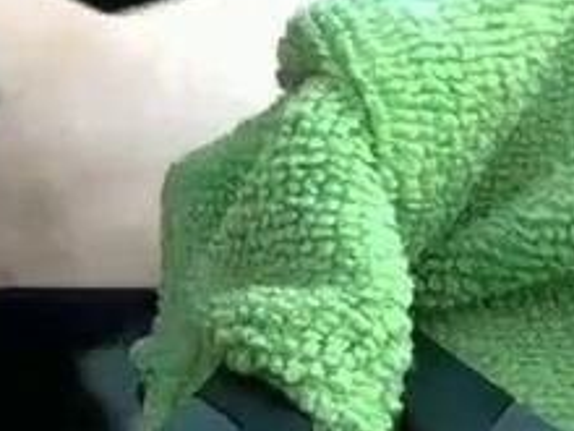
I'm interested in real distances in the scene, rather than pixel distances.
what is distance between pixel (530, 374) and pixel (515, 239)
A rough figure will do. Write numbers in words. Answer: two centimetres
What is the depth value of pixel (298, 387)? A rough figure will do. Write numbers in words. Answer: eight centimetres
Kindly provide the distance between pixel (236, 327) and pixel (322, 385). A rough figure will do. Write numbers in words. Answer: one centimetre
